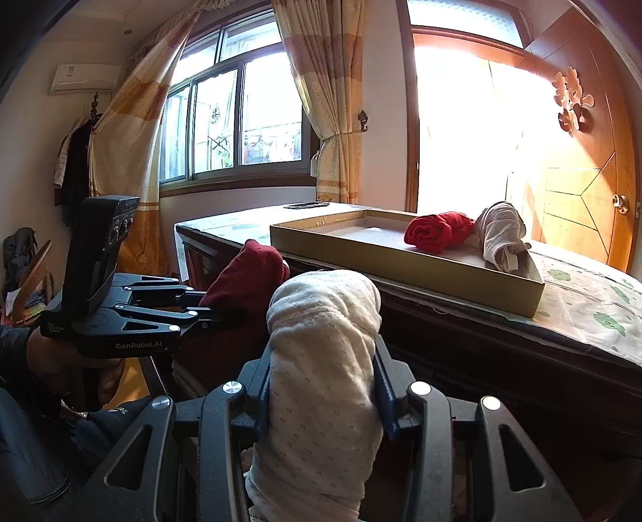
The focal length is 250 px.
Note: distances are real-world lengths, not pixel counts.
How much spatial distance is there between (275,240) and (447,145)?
118.9 centimetres

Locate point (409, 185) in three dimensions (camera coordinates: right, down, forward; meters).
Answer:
(0.391, -0.425, 1.041)

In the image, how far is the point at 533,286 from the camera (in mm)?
117

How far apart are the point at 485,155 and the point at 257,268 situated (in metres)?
1.319

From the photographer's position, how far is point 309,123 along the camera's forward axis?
1065 millimetres

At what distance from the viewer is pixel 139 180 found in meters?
1.253

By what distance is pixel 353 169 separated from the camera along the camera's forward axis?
1.054 meters

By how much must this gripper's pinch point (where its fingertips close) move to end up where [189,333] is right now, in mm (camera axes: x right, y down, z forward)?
(-84, -2, 4)

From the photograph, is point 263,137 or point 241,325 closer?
point 241,325

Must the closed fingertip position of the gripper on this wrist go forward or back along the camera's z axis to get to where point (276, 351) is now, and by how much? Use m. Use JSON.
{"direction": "back", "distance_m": 0.051}

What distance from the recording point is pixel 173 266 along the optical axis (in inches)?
67.59

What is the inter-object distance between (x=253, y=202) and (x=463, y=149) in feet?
3.846

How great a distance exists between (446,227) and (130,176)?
1.861m

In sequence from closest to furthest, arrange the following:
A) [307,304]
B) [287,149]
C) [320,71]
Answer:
[307,304] → [320,71] → [287,149]

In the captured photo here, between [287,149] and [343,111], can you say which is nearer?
[343,111]

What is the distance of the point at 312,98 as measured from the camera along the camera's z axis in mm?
931

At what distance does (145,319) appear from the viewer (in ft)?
0.402

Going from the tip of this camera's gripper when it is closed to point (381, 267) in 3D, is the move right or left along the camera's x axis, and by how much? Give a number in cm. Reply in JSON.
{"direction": "right", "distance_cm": 4.3}

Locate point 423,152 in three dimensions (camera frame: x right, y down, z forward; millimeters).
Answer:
(490, -617, 1041)

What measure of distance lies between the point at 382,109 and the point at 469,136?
18.58 inches

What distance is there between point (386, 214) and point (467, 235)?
0.151 m

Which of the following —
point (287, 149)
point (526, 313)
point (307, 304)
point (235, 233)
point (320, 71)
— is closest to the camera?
point (307, 304)

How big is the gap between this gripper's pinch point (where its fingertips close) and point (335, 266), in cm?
9.7

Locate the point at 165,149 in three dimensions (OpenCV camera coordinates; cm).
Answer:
(-132.1, -106.4, 152.8)

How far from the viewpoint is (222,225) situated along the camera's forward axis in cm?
42.8

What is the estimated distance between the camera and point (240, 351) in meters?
0.171

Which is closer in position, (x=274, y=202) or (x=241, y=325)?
(x=241, y=325)
